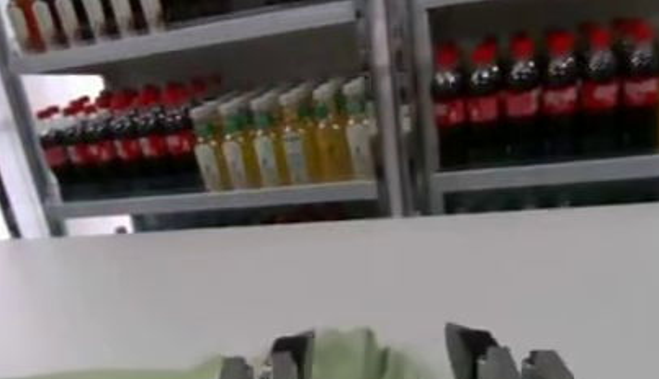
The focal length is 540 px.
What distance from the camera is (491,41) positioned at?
112.0 centimetres

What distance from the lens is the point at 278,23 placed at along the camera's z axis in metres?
1.131

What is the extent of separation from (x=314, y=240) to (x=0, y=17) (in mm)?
2045

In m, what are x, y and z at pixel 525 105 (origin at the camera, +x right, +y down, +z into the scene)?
(0.377, -0.161, 1.026)

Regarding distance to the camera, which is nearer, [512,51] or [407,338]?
[407,338]

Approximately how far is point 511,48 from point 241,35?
552 mm

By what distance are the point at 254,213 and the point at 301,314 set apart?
1.040 m

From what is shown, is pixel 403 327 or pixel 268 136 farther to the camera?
pixel 268 136

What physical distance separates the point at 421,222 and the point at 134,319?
32.2cm

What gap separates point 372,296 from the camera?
0.471 metres

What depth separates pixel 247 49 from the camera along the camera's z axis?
1.495 m

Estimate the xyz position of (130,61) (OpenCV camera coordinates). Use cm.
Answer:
(-56.9, -36.4, 162.8)

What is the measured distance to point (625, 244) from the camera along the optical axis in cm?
47.9

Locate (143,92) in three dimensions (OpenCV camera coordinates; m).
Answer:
(-0.482, -0.250, 1.471)

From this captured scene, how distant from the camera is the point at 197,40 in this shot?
1213 millimetres

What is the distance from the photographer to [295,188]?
3.926ft

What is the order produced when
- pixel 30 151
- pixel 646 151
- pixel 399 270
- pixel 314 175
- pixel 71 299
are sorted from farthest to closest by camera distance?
pixel 30 151 → pixel 314 175 → pixel 646 151 → pixel 71 299 → pixel 399 270

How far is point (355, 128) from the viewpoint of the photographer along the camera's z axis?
3.750ft

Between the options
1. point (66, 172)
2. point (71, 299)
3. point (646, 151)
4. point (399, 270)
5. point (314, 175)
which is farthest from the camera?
point (66, 172)

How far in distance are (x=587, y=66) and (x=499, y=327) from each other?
2.524ft

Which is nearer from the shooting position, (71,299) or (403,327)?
(403,327)

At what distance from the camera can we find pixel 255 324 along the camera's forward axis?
0.458m

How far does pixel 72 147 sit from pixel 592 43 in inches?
46.85
